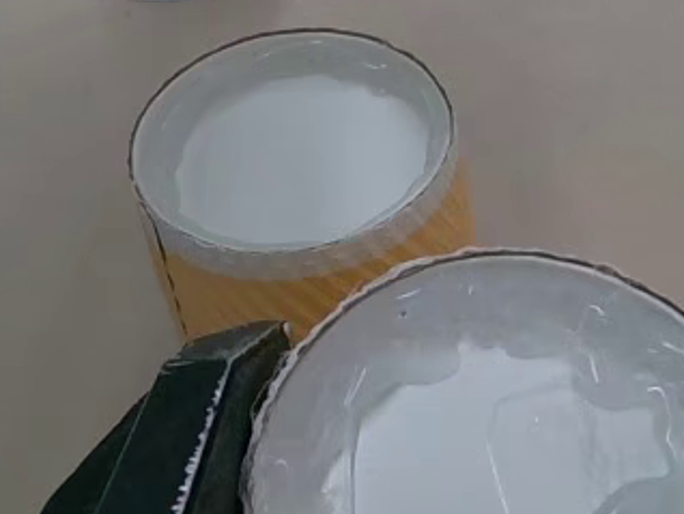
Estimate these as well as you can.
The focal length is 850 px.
Prompt: am i right that the spot at pixel x=300, y=78 is further from camera than the spot at pixel x=267, y=332
Reply YES or NO.
Response: YES

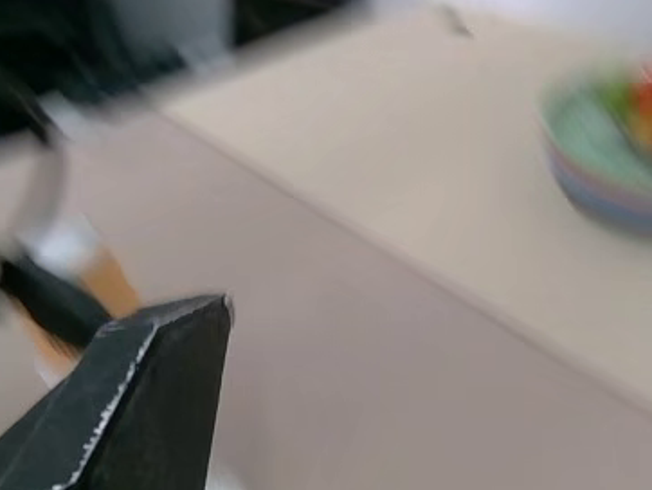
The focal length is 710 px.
Prompt: am i right that the spot at pixel x=135, y=350 is further from camera than the spot at pixel x=341, y=249
Reply YES or NO.
Response: NO

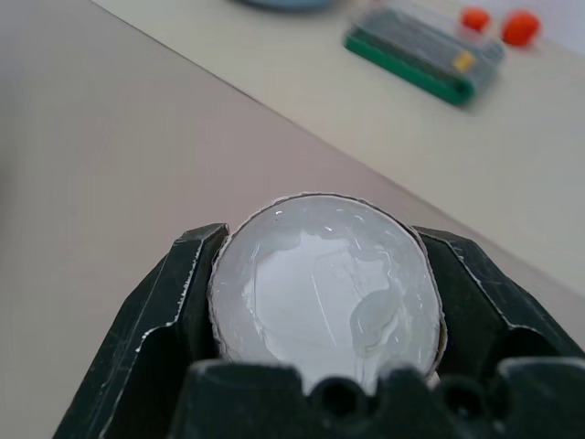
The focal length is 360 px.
Prompt: am i right that the spot at pixel x=481, y=308 is further from camera than the spot at pixel x=254, y=219
Reply YES or NO.
Response: NO

